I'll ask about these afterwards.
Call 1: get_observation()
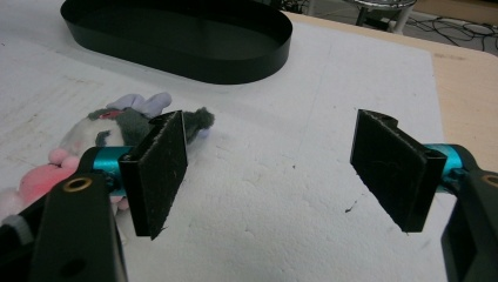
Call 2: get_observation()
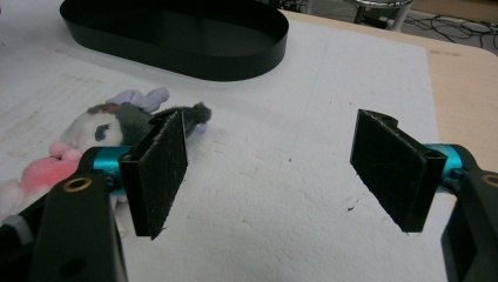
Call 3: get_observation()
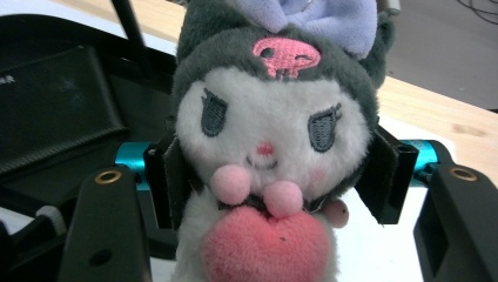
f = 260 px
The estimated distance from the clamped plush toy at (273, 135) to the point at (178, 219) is 4 cm.
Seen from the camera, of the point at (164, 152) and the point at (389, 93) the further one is the point at (389, 93).
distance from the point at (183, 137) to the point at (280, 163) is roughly 3 cm
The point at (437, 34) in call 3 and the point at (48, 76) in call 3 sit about 172 cm from each other.
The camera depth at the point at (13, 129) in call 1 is 22 cm.
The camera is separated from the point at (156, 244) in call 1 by 16 cm.
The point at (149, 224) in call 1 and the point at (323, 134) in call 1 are 18 cm apart.
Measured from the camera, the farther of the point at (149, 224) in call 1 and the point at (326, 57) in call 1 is the point at (326, 57) in call 1.
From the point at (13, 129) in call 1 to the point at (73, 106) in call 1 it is 5 cm.
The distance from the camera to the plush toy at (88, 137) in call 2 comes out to 15 cm.
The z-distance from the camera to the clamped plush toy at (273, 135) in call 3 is 7 cm.
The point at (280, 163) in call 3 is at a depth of 7 cm.
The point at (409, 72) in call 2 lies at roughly 30 cm from the camera.
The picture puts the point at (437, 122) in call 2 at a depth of 26 cm.
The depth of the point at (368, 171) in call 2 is 10 cm.
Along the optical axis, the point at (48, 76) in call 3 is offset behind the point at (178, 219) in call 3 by 13 cm.
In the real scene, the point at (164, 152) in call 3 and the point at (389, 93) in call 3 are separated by 31 cm, point to point.
